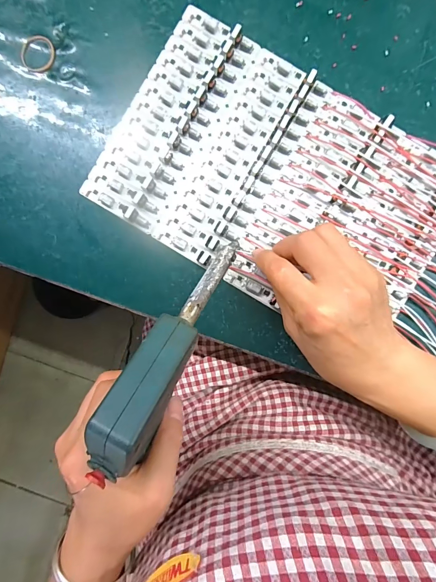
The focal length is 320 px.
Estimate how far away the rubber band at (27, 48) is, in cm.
28.5
